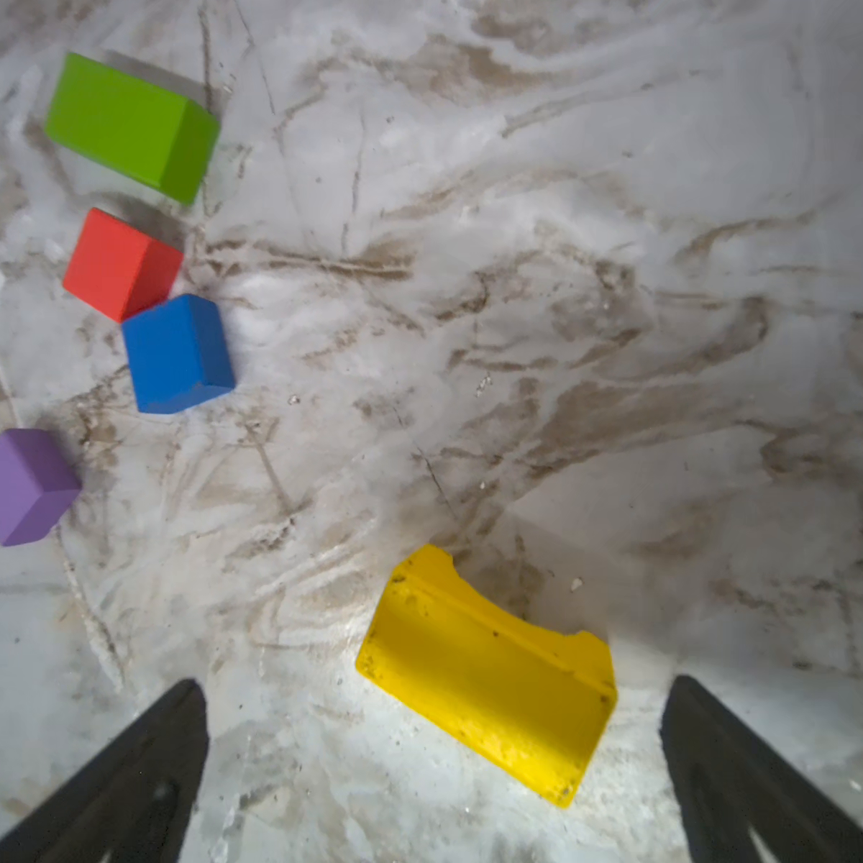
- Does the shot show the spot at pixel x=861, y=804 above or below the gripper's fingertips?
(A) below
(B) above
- (A)
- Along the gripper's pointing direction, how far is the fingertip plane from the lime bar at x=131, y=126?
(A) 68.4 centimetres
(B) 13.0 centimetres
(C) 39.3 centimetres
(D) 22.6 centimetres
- (B)
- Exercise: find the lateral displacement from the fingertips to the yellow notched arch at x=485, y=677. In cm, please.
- 1.2 centimetres right
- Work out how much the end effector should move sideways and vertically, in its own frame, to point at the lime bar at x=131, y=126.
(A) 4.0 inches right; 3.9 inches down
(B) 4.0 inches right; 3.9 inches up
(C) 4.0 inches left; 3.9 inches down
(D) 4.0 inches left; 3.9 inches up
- (D)
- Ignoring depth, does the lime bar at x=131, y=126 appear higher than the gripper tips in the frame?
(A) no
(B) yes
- (B)
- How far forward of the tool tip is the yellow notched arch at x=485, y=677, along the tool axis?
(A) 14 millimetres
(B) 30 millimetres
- (A)
